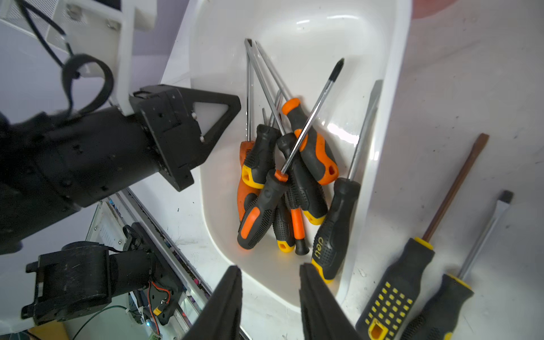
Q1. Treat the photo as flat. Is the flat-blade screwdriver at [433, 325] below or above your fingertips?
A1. below

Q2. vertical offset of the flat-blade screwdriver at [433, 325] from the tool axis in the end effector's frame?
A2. 7.3 centimeters down

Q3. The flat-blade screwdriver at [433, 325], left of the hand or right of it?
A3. right

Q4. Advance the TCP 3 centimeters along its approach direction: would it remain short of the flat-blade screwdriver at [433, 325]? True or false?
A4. false

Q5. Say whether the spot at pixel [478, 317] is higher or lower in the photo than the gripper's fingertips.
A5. lower

